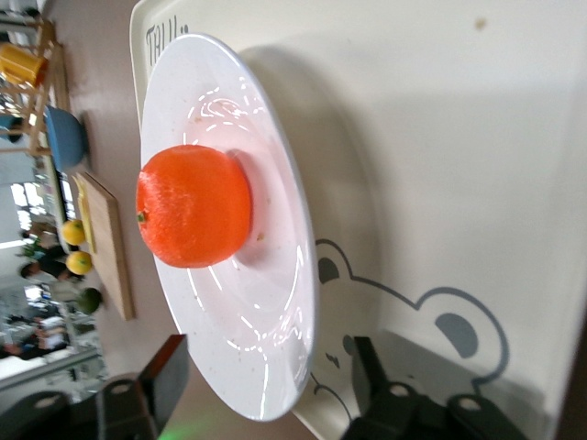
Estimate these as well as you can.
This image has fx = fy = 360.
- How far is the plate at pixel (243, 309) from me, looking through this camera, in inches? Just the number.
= 9.6
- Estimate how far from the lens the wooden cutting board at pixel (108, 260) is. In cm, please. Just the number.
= 67.7
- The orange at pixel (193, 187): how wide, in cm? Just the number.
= 6.4
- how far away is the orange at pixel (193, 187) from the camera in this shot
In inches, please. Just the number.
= 7.3
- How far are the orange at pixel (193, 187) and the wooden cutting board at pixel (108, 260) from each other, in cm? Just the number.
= 58.5
